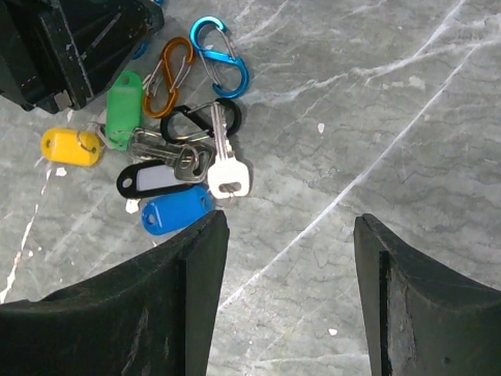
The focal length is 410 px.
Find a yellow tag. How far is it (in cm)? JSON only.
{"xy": [70, 145], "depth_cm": 26.1}
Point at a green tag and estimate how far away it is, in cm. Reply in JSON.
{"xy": [124, 106], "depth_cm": 24.8}
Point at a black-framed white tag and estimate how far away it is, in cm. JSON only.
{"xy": [153, 178], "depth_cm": 23.5}
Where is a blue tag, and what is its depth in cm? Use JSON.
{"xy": [177, 211], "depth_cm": 23.5}
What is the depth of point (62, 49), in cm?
17.0
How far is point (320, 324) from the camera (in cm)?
21.7
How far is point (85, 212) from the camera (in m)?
0.261
